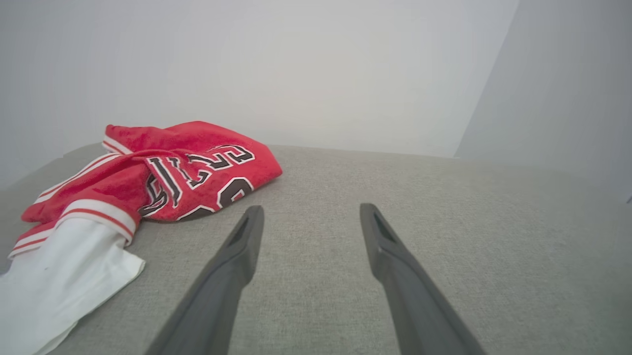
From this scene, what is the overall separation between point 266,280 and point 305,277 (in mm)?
34

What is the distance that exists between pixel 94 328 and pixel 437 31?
0.758 m

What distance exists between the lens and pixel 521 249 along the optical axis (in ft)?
0.869

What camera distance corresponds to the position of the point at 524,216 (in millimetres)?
319

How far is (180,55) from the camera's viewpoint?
1.790 ft

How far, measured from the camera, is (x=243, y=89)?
0.598m

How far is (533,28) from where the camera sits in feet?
1.917

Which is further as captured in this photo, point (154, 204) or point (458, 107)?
point (458, 107)

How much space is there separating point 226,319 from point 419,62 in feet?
2.256

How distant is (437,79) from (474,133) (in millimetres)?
224

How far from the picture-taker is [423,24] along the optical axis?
56.4 centimetres

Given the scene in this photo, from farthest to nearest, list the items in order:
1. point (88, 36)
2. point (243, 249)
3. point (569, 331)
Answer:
point (88, 36), point (569, 331), point (243, 249)

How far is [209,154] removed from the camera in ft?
0.917

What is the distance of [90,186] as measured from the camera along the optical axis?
0.218 metres

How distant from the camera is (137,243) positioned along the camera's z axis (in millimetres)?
229

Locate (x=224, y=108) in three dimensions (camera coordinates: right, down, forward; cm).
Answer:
(-22.8, -15.6, 61.4)

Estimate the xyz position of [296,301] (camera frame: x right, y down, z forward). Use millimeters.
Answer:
(-14, 108, 197)

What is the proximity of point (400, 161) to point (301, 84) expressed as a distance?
1.069 feet

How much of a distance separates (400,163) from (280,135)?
0.357 m

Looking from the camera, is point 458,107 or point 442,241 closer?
point 442,241

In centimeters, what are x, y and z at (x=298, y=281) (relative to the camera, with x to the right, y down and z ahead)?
(-1.4, 9.7, 21.1)

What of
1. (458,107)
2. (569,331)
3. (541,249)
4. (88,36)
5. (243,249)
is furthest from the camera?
(458,107)

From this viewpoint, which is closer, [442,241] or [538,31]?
[442,241]
